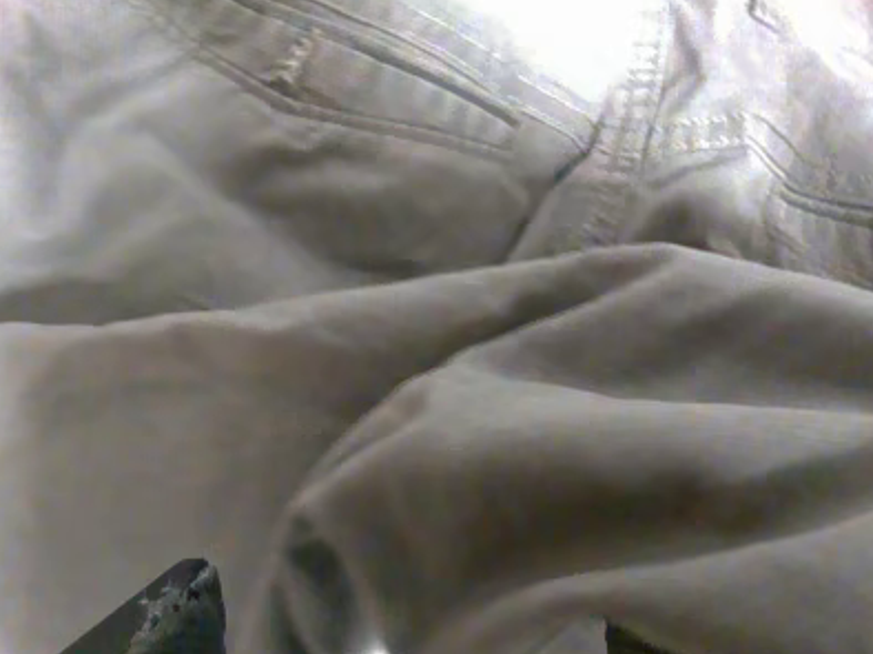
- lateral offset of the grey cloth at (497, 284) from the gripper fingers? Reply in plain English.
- I need to move sideways to line up with the grey cloth at (497, 284), and the move is 2.2cm to the right.
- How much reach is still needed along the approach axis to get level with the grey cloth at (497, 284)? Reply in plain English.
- The along-axis distance from the fingertips to the grey cloth at (497, 284) works out to 11.4cm.
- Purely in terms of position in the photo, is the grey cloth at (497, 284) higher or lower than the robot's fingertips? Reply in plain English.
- In the photo, the grey cloth at (497, 284) appears higher than the robot's fingertips.
